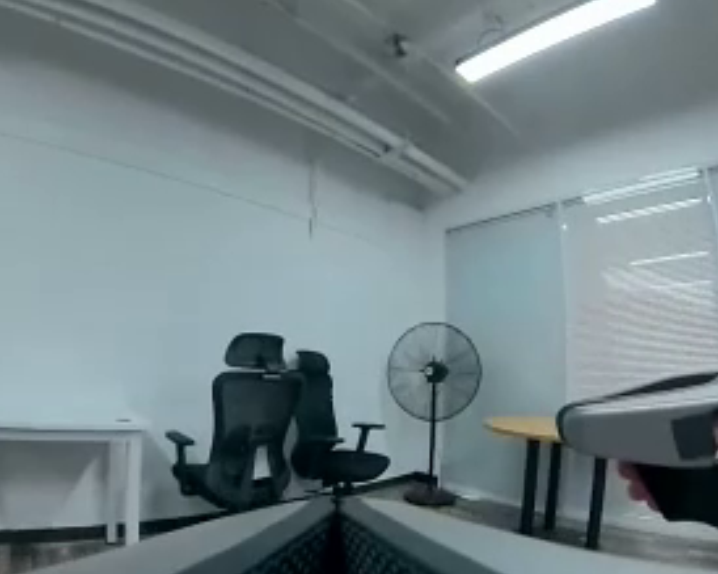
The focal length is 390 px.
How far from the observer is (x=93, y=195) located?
182.1 centimetres

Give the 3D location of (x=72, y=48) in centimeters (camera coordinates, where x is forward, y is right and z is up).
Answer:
(178.3, -161.4, 141.8)

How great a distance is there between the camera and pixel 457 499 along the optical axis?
285.0 centimetres

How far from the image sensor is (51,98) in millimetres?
1689

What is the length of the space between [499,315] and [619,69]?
7.113ft

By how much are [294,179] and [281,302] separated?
0.92 m

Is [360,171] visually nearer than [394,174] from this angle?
Yes

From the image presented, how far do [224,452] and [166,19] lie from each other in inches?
83.41

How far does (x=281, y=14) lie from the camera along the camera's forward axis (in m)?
2.54

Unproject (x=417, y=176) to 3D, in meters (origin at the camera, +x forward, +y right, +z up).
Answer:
(3.272, 0.495, 0.921)

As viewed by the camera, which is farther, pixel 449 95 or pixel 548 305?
pixel 449 95

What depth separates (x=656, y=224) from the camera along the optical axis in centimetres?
233.3

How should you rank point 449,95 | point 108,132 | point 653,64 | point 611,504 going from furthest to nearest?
point 449,95 → point 653,64 → point 611,504 → point 108,132

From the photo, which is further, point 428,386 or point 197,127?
point 428,386

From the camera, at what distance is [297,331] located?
264.0cm

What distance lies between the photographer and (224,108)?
2.47m

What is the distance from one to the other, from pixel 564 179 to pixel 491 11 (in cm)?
132.5

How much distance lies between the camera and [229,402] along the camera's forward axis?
1.64m

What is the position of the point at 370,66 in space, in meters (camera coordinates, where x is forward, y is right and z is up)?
(2.635, 0.099, 1.556)

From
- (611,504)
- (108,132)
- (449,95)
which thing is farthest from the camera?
(449,95)

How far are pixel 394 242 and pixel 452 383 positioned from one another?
130.4 centimetres

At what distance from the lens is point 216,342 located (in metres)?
2.22

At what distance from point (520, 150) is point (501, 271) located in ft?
3.39
